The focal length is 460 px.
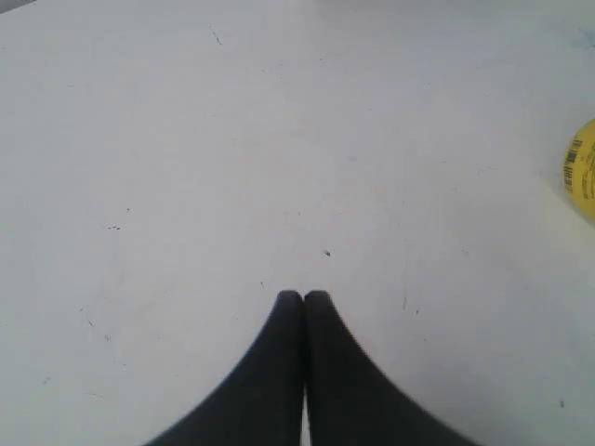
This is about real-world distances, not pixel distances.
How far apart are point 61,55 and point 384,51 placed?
0.341 m

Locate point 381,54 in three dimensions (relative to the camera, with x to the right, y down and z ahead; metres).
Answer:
(0.069, -0.118, 0.367)

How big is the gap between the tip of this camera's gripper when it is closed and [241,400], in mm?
51

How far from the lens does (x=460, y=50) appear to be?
1.147 feet

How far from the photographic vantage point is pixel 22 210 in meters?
0.333

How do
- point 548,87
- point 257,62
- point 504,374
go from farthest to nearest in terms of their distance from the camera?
point 257,62, point 548,87, point 504,374

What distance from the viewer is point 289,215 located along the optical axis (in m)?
0.278

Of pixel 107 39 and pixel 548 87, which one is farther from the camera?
pixel 107 39

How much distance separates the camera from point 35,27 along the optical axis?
0.552 metres

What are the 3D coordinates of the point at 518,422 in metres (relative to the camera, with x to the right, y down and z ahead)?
(0.090, 0.089, 0.186)

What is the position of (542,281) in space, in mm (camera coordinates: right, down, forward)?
(117, 37, 220)

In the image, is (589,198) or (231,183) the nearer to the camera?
(589,198)

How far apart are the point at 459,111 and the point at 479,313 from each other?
147mm

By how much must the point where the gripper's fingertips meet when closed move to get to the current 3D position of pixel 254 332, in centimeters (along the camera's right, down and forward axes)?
(-2.3, 3.5, 11.7)

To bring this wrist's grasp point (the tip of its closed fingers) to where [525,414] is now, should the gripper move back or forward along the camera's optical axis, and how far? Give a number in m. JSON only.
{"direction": "forward", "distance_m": 0.068}

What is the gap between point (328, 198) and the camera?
0.281 meters

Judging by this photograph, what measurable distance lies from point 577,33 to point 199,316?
0.326 m

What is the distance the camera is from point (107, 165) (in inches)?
13.64

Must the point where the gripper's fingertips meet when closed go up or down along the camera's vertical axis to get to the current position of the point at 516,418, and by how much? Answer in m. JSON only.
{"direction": "down", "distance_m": 0.056}

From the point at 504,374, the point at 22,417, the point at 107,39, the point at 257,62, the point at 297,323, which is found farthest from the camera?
the point at 107,39

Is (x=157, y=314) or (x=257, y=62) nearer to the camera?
(x=157, y=314)

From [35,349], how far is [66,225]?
89 mm

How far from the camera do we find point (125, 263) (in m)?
0.281

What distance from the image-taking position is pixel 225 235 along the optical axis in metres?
0.279

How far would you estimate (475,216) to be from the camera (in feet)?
0.825

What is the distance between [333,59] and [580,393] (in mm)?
286

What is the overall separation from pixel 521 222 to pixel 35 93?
435mm
